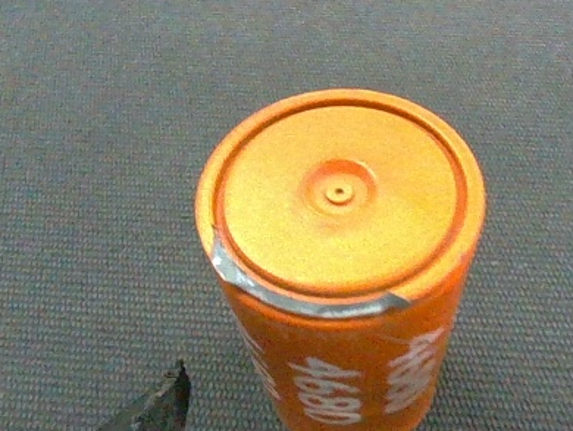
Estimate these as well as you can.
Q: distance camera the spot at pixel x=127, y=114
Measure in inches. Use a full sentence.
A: The distance between the lens and the spot at pixel x=127, y=114 is 9.3 in.
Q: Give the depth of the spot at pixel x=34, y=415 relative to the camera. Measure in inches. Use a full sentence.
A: The picture puts the spot at pixel x=34, y=415 at a depth of 6.4 in.
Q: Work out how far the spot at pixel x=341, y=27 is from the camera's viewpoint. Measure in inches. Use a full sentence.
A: Measured from the camera, the spot at pixel x=341, y=27 is 10.3 in away.
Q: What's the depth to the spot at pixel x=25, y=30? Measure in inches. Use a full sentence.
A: Relative to the camera, the spot at pixel x=25, y=30 sits at a depth of 11.0 in.
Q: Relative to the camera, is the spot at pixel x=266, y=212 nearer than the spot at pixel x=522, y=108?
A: yes
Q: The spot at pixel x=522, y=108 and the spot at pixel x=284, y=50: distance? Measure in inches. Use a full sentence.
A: The distance of the spot at pixel x=522, y=108 from the spot at pixel x=284, y=50 is about 3.9 in.
